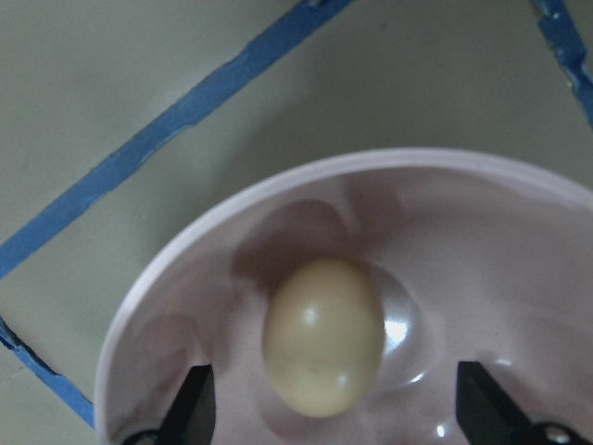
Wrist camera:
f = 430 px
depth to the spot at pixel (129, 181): 15.9cm
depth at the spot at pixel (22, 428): 19.2cm
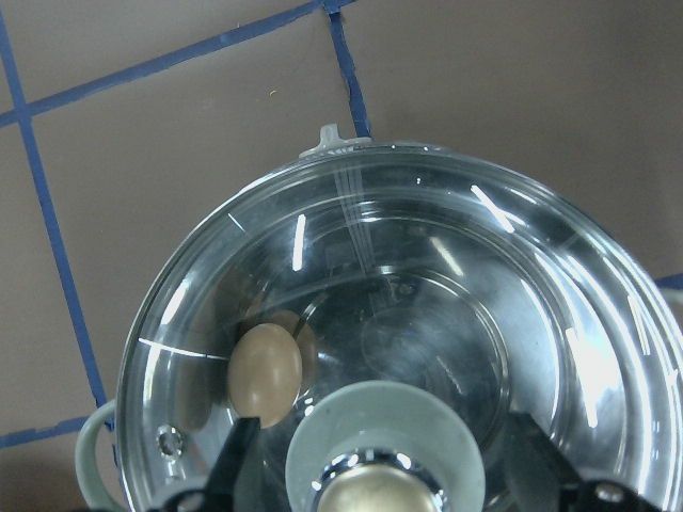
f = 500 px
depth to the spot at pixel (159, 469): 22.9cm
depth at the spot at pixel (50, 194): 37.2cm
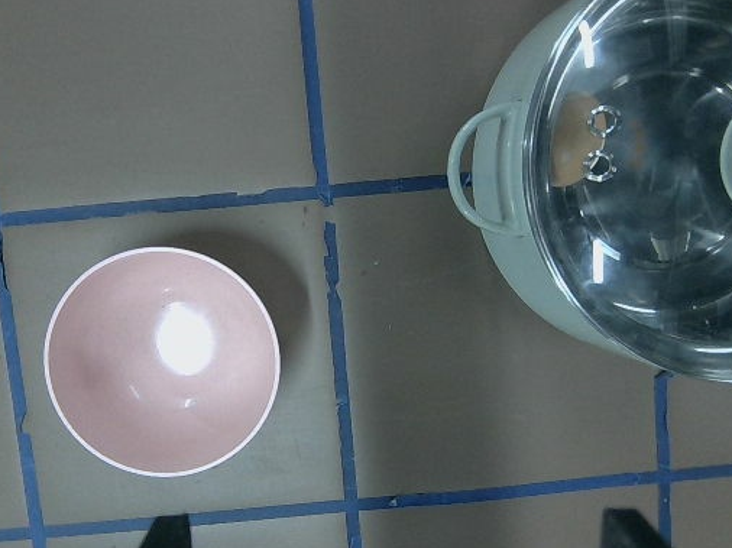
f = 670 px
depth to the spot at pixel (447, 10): 47.5cm
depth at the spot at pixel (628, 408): 51.0cm
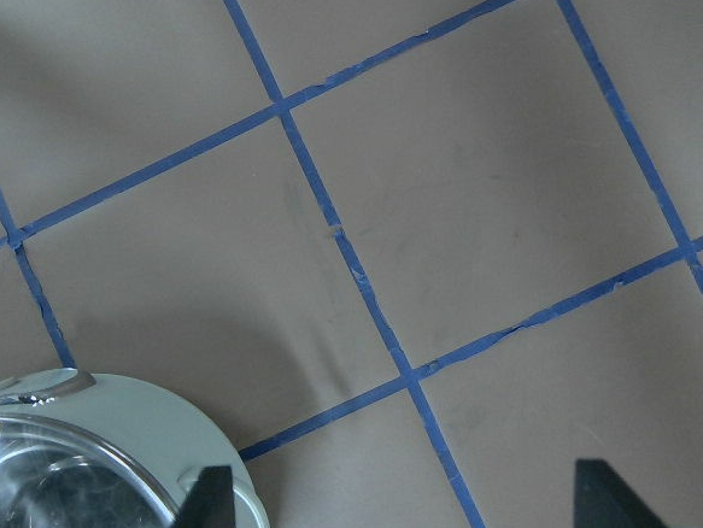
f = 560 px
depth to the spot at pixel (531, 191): 43.6cm
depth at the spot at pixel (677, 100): 43.0cm
